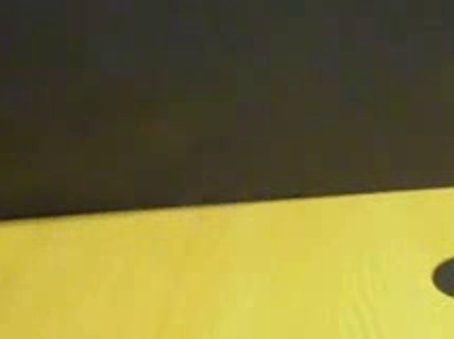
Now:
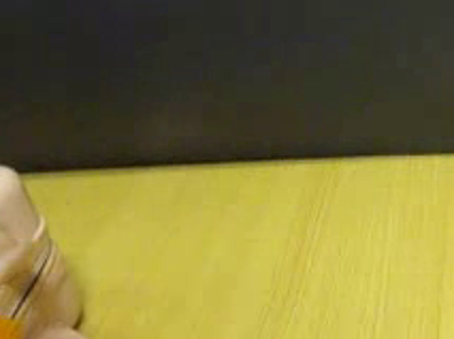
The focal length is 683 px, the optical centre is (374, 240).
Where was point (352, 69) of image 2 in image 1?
[52, 79]
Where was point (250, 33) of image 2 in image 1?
out of view
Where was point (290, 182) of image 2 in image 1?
out of view
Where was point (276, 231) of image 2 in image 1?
out of view
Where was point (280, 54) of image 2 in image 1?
out of view
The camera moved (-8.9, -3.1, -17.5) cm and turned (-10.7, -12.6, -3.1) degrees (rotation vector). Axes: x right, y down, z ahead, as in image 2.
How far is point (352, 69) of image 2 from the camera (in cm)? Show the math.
In image 1: (52, 79)
Lens distortion: too large to triangulate
Depth ≈ 56.7 cm
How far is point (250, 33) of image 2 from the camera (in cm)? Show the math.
In image 1: out of view, so can't triangulate
Depth ≈ 53.8 cm
